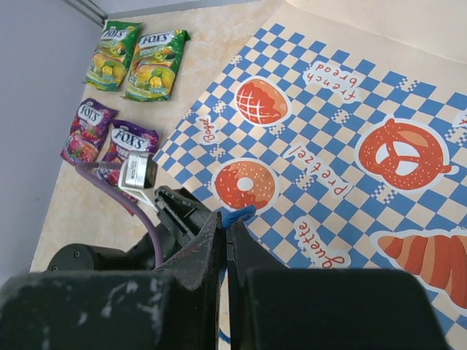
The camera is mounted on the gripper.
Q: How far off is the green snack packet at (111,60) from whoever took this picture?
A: 63.1 centimeters
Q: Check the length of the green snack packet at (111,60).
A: 16.6 centimeters
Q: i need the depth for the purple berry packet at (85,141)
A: 63.4 centimeters
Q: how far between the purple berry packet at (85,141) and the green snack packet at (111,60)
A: 19.1 centimeters
